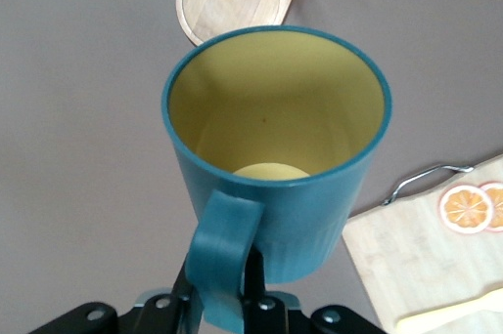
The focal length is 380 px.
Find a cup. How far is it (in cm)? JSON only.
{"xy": [277, 118], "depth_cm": 19.4}
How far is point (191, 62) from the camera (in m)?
0.157
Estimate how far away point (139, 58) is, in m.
0.487
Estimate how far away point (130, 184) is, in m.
0.494
